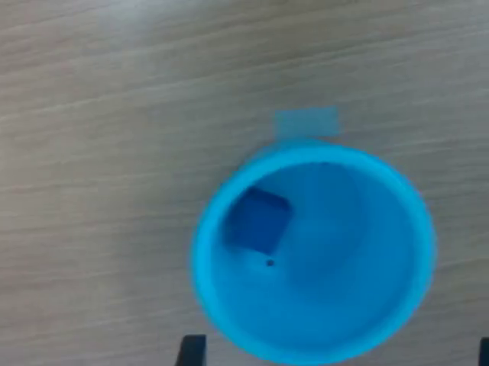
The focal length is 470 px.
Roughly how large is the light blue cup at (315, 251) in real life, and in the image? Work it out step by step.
Actual size ≈ 10.3 cm
Edge pixels: (229, 338), (396, 171)
Size in pixels = sqrt((396 - 229)^2 + (338 - 171)^2) = 236 px
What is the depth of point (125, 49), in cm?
24.6
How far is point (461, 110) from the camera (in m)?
0.253
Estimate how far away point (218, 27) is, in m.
0.243
